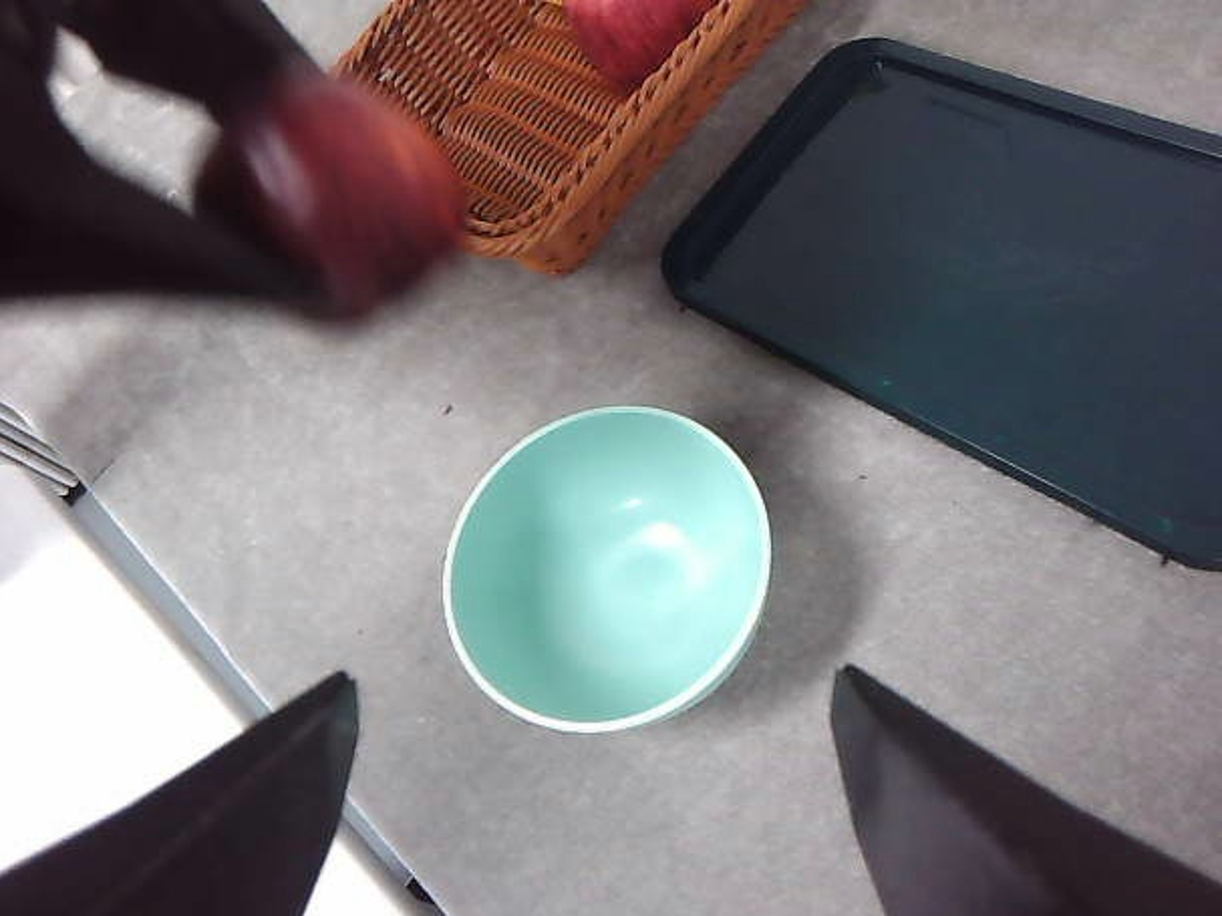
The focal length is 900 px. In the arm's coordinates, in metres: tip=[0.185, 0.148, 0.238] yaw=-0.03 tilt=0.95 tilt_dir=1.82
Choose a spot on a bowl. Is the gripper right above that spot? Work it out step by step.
Bowl: pixel (608, 566)
Going straight down, the gripper lands at: (832, 885)
Offset right in the picture ≈ -0.073 m
Offset up in the picture ≈ 0.121 m
Picture right, in the arm's axes = (cos(yaw), sin(yaw)) = (cos(-0.03), sin(-0.03)) = (1.000, -0.030)
Picture up, in the arm's axes = (-sin(yaw), cos(yaw)) = (0.030, 1.000)
Move = offset right × picture right + offset up × picture up = -0.073 × (1.000, -0.030) + 0.121 × (0.030, 1.000) = (-0.069, 0.123) m
New position = tip + move = (0.185, 0.148) + (-0.069, 0.123) = (0.116, 0.271) m
Length of the move = √((-0.069)² + 0.123²) = 0.141 m
Lined up (within 0.02 m)? 0.141 ≥ 0.02, so no
